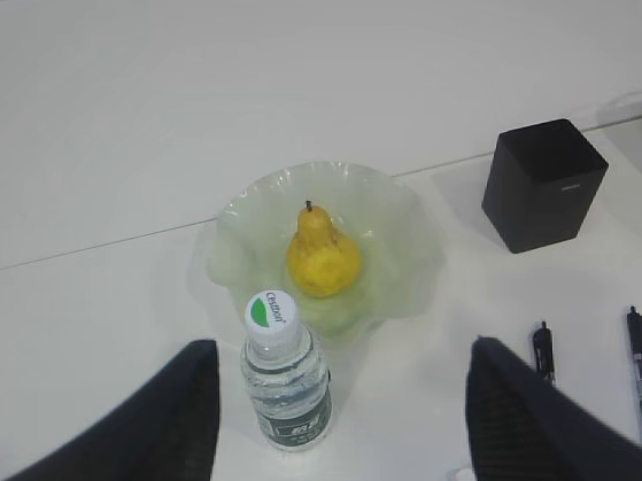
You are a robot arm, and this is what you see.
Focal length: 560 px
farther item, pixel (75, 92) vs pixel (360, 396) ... pixel (75, 92)
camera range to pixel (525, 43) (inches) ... 31.8
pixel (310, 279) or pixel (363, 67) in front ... pixel (310, 279)
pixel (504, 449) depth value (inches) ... 3.9
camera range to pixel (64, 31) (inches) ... 35.2
